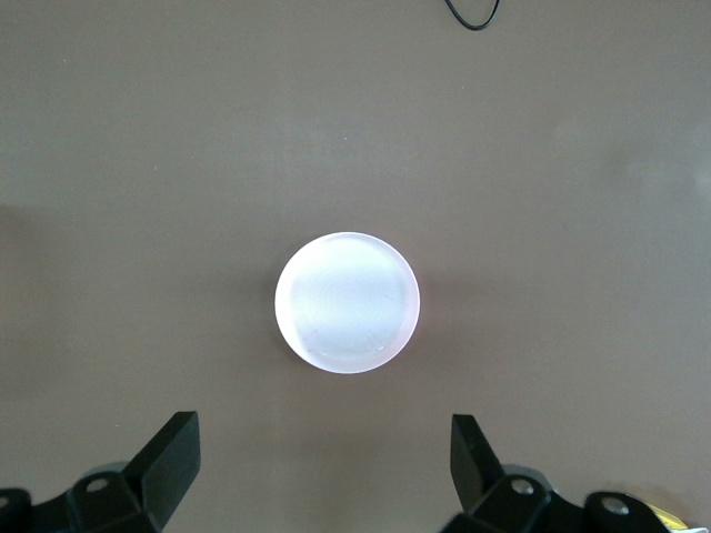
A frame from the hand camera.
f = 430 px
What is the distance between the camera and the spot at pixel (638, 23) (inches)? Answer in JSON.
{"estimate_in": 21.0}
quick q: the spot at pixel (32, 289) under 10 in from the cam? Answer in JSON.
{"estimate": false}
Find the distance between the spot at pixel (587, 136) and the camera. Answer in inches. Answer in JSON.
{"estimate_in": 21.7}
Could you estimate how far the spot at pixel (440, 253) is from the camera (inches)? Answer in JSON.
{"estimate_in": 22.1}
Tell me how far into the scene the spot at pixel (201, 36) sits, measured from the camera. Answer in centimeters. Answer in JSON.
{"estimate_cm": 51.8}
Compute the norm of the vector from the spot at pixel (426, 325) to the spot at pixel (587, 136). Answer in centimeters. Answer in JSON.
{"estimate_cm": 32.2}
